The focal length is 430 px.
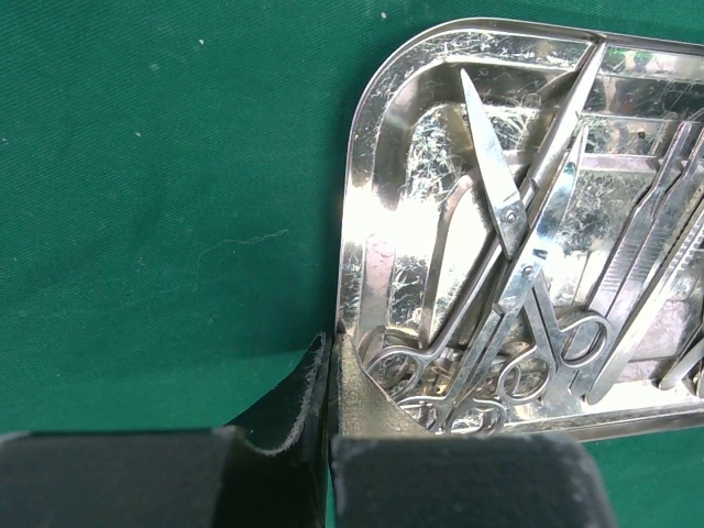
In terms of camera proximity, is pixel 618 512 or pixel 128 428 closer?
pixel 128 428

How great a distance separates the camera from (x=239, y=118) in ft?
0.384

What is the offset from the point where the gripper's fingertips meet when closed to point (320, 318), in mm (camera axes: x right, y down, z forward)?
(-5, -7, 2)

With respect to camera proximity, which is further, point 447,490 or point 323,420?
point 323,420

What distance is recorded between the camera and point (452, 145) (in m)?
0.131

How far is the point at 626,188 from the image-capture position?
0.152m

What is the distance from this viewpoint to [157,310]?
0.446 feet

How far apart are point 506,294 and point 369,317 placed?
0.049 metres

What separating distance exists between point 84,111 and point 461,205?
0.110 m

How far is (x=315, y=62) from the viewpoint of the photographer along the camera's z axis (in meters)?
0.115

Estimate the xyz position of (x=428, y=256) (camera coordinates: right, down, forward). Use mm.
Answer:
(24, -4, 147)

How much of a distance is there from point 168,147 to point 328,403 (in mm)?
81

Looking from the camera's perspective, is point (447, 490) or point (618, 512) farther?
point (618, 512)

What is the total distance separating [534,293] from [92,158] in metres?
0.149

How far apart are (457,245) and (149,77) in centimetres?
10.4

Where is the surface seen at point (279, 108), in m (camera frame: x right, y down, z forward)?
(-0.022, -0.044, 0.118)

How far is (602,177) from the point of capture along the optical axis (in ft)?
0.483

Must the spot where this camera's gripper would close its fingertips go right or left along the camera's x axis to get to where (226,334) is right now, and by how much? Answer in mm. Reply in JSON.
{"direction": "left", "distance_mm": 37}

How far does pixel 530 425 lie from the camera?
194 millimetres

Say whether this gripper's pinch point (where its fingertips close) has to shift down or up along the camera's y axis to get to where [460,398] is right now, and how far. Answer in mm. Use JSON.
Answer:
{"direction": "down", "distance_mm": 29}

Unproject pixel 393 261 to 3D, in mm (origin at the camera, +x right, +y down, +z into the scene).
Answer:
(11, -2, 145)

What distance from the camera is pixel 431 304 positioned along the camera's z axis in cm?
15.6

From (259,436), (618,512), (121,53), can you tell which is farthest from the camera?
(618,512)

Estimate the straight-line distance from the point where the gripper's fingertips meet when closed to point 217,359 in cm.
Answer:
4.2

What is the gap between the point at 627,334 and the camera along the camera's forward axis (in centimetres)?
18.2

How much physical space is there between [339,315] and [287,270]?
0.024 meters

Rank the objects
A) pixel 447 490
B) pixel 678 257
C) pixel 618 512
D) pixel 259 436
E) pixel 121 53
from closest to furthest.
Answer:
pixel 447 490 → pixel 259 436 → pixel 121 53 → pixel 678 257 → pixel 618 512
